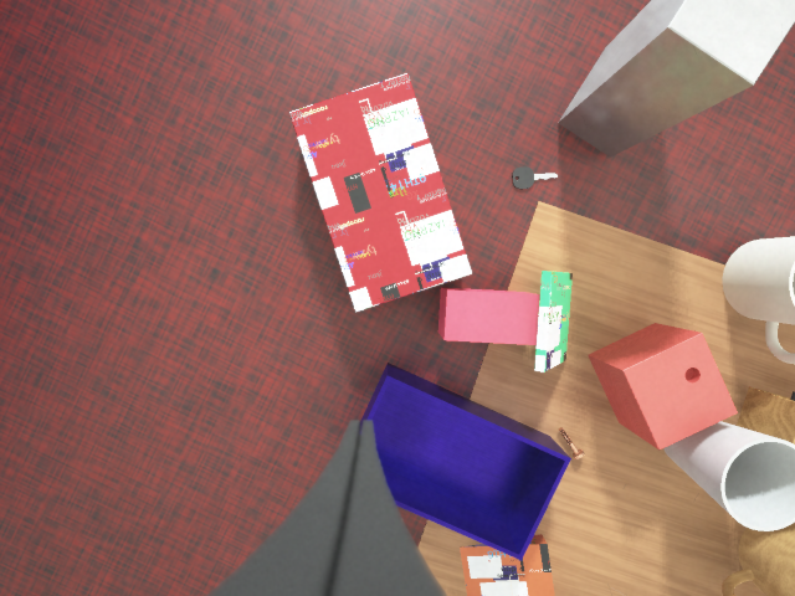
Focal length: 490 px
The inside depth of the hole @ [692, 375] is 10 mm.
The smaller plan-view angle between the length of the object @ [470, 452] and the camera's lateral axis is 25 degrees.
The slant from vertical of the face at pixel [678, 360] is 90 degrees.
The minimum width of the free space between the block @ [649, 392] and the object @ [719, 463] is 12 mm.
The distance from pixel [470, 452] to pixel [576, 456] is 108 mm.
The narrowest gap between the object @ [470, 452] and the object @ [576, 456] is 10 mm.
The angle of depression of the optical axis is 86 degrees.
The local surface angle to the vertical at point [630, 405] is 0 degrees.
